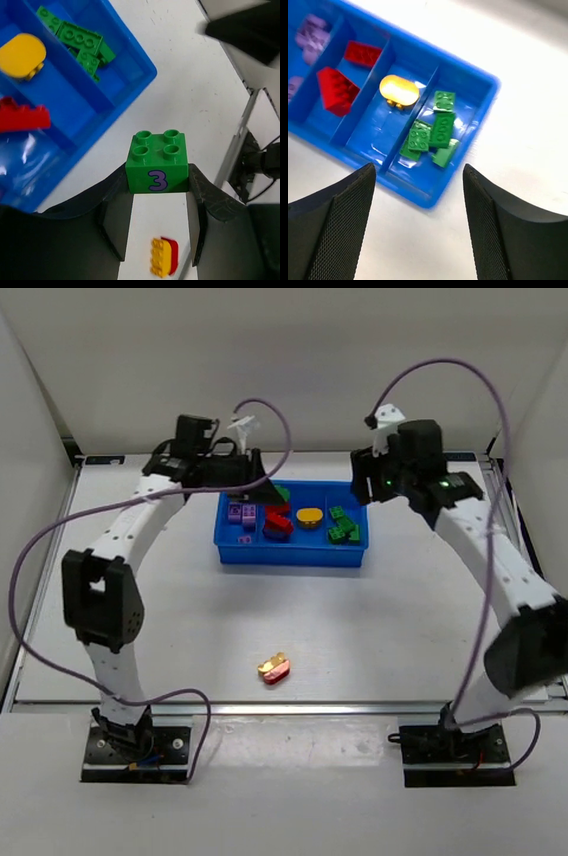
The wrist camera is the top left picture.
Q1. Width of the green block near (157, 169) please. In inches, please.
A1. Probably around 1.3 inches.

Q2. Which is the more faraway one, the blue tray near (135, 55) or the table near (190, 87)?
A2. The table is further away.

Q3. Distance between the blue tray near (135, 55) and the green block near (157, 169) please
In inches, please.
A3. approx 11.3 inches

